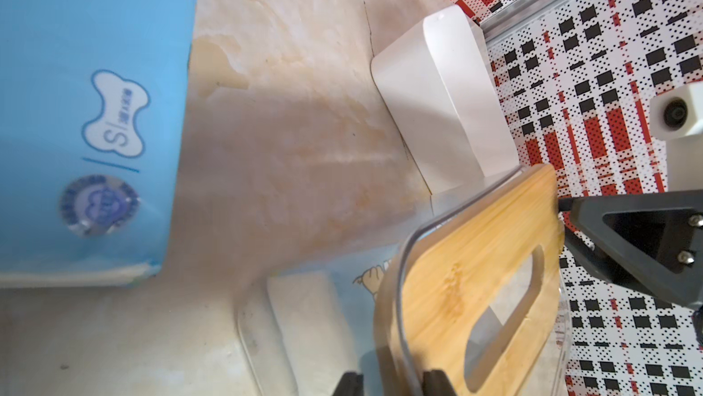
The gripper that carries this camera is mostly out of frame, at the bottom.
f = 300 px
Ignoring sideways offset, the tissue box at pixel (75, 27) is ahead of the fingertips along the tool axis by 1.2in.
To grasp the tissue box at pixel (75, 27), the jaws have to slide left.
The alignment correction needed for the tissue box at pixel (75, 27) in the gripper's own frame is 3.3in to the left and 3.7in up.
